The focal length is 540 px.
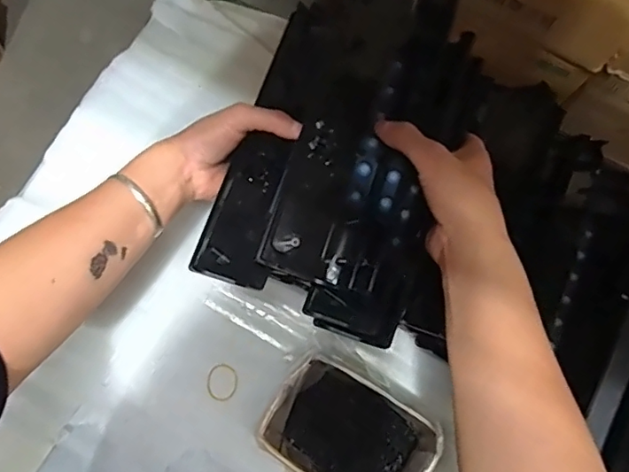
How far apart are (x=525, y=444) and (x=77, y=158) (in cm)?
47.7

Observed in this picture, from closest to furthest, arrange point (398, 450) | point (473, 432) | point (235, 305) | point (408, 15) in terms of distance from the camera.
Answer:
point (473, 432)
point (408, 15)
point (398, 450)
point (235, 305)

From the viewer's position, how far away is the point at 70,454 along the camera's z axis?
19.00 inches

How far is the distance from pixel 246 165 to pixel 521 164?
0.831 feet

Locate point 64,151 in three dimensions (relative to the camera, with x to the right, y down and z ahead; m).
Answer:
(-0.257, -0.087, 0.545)

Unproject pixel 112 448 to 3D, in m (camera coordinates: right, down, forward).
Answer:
(-0.180, 0.188, 0.485)

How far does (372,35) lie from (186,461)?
0.39 metres

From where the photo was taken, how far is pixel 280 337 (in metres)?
0.51

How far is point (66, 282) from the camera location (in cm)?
35.9

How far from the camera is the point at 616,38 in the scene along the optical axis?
948 mm

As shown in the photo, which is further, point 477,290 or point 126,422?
point 126,422

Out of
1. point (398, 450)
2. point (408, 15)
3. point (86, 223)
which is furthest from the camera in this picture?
point (398, 450)

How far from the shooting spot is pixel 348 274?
0.38 metres

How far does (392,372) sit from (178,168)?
0.873 feet

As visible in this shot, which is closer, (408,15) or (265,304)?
(408,15)

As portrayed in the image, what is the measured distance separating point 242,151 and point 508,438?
280 millimetres

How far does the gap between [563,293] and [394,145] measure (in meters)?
0.22

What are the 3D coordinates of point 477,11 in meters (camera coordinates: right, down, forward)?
(0.318, -0.440, 1.042)

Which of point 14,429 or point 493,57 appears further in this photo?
point 493,57

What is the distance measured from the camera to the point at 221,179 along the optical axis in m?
0.44

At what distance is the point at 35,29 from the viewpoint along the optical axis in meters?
1.39

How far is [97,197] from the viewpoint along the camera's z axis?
39.2cm

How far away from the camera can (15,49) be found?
1.39m
